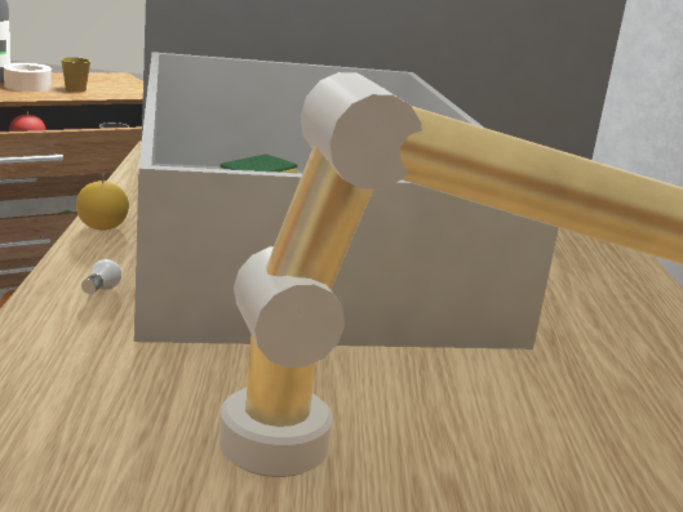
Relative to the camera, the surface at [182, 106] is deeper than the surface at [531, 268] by 18.4 inches.
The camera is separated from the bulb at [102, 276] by 36.4 inches.
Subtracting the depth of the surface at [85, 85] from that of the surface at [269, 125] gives -33.8 inches.
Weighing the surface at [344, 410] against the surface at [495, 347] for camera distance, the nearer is the surface at [344, 410].
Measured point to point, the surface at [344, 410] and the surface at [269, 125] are 28.1 inches apart.
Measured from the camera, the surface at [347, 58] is 60.2 inches away.
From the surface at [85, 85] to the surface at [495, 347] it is 64.5 inches.
